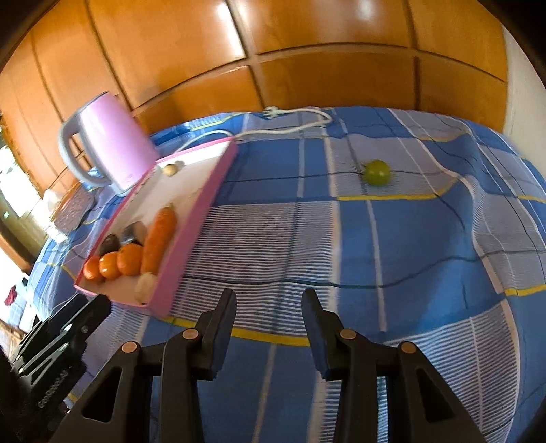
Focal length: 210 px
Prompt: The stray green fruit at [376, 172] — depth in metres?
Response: 0.205 meters

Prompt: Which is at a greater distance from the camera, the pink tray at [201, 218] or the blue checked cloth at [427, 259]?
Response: the pink tray

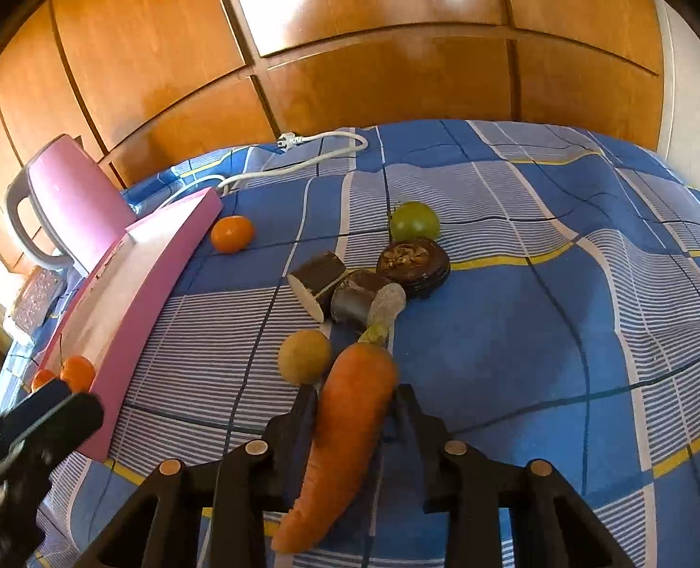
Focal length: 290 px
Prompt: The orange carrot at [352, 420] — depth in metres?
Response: 0.099 meters

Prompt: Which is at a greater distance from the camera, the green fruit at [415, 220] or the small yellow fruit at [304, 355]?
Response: the green fruit

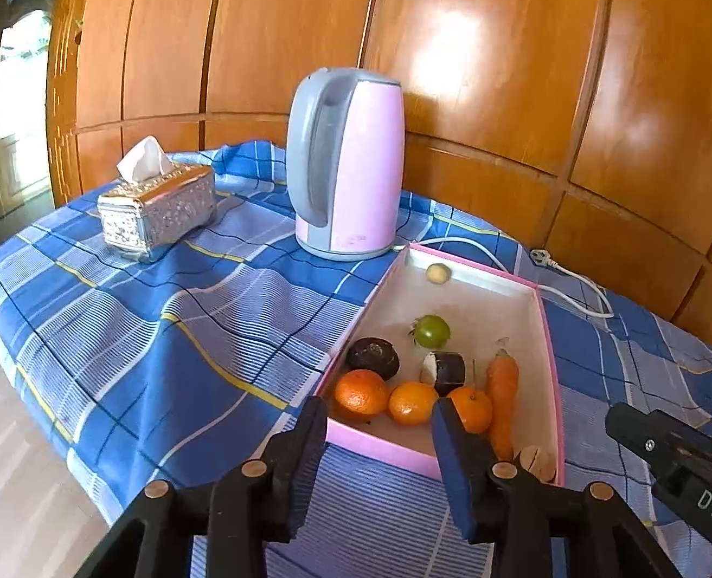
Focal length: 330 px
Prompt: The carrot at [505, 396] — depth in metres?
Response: 0.236 meters

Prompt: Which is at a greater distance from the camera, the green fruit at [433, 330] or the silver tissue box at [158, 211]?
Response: the silver tissue box

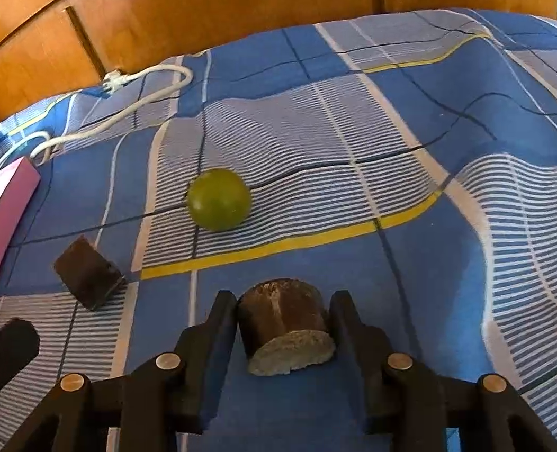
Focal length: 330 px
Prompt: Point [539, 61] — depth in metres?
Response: 0.212 meters

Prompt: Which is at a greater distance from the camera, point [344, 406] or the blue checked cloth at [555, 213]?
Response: the blue checked cloth at [555, 213]

